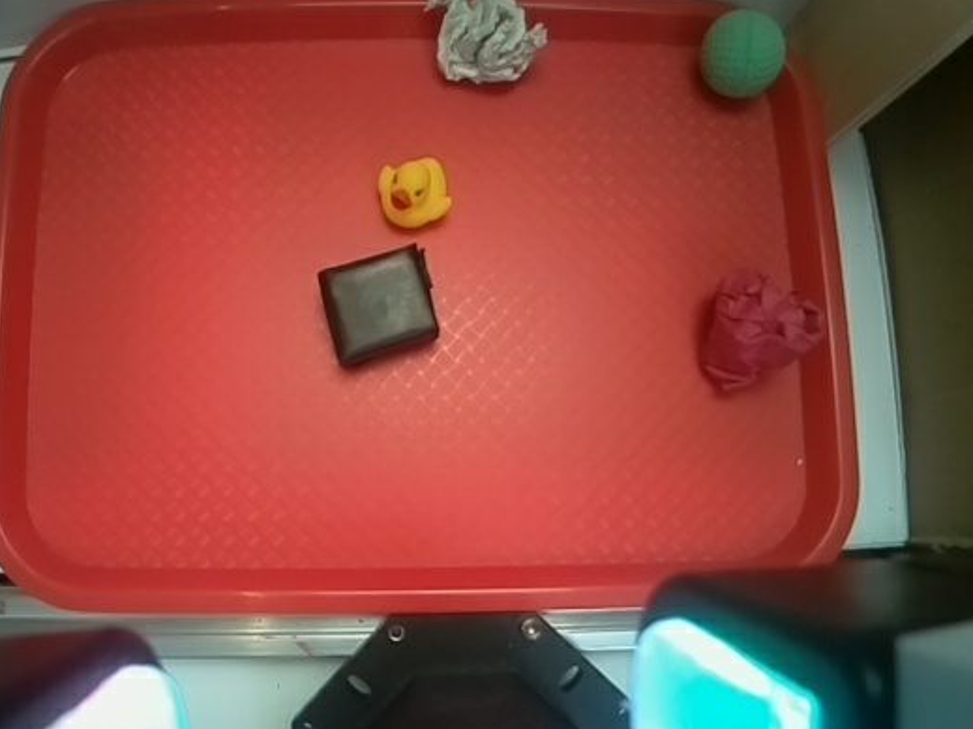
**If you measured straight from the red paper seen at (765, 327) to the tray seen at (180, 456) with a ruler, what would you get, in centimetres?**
26.8

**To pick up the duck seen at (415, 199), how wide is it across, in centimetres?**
3.1

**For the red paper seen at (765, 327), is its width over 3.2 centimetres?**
Yes

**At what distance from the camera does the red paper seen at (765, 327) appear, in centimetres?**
26.0

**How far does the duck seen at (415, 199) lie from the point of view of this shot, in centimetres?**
27.9

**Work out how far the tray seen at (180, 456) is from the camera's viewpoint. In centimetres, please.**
28.8

